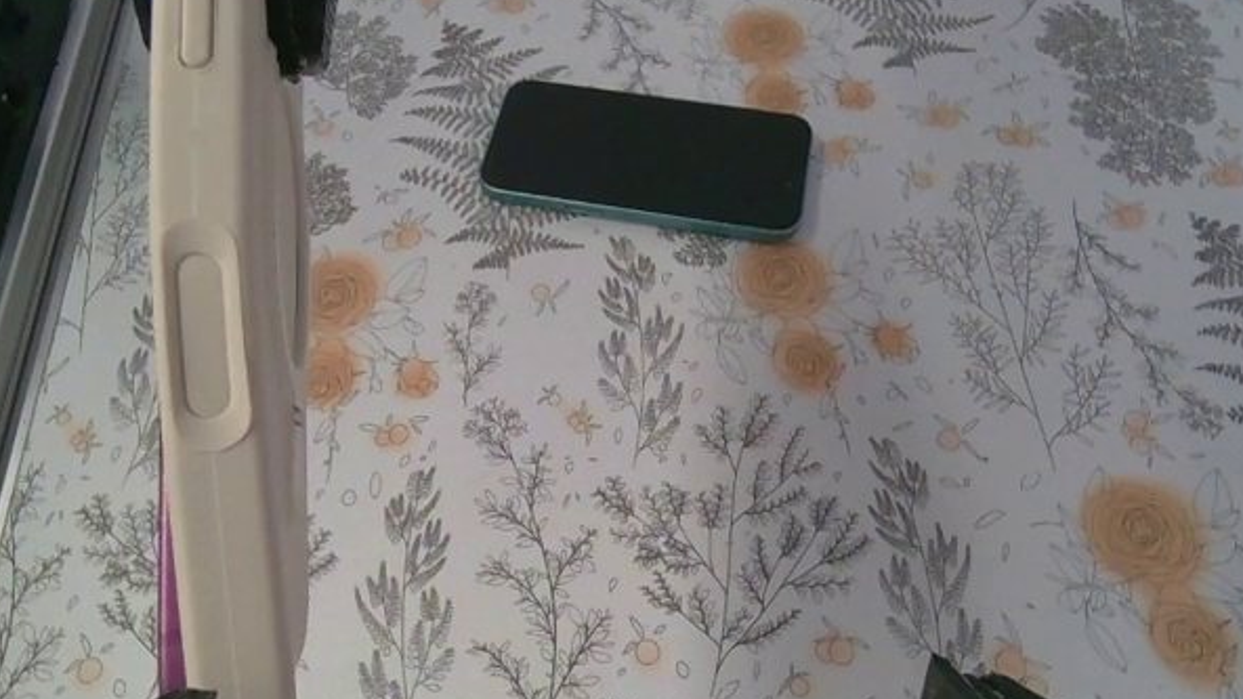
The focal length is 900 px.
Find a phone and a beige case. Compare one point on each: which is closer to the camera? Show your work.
Phone: at (681, 164), depth ≈ 41.2 cm
Beige case: at (229, 185), depth ≈ 10.6 cm
Depths: 10.6 < 41.2
Closer to the camera: beige case
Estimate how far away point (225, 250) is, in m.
0.106
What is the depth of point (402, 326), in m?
0.387
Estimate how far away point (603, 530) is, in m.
0.347
